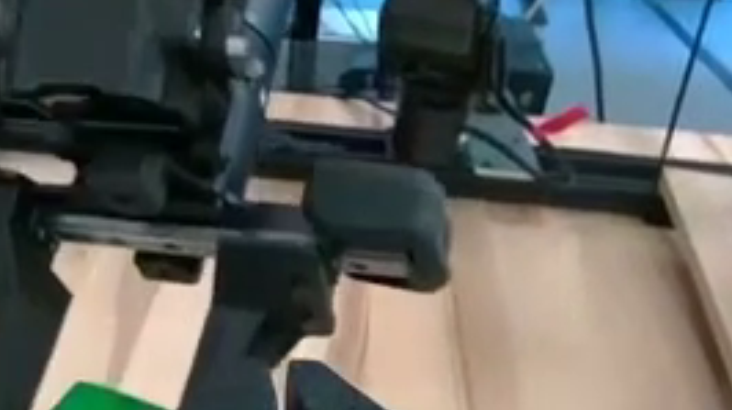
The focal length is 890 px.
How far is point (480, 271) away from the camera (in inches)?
24.40

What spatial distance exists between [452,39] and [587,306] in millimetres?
202

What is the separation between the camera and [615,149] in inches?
31.03

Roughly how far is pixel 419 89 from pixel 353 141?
0.240 ft

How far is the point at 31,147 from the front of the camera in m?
0.690

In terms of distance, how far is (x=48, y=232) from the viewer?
0.289 metres

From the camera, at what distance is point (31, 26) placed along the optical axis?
0.238 m

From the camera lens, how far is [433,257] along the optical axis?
0.850ft

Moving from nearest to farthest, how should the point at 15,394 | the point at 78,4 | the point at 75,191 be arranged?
the point at 78,4
the point at 15,394
the point at 75,191

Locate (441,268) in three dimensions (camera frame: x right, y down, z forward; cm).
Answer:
(2.0, 1.8, 26.3)

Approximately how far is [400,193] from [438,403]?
0.255 meters

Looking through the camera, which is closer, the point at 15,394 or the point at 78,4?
the point at 78,4

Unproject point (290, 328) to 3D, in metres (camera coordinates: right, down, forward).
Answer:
(-0.024, 0.038, 0.276)

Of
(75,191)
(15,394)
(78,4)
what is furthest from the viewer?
(75,191)

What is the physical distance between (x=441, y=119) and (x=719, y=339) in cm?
26.4

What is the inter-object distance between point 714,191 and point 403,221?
473 millimetres

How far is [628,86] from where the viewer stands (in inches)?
130.43

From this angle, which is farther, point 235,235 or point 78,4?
point 235,235

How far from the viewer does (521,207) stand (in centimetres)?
70.9

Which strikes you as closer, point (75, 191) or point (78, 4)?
point (78, 4)

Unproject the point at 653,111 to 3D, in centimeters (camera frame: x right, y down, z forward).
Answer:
(91.3, -29.9, 314.4)

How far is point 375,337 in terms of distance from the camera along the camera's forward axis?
1.752 ft

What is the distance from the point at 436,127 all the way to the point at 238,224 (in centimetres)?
43.9
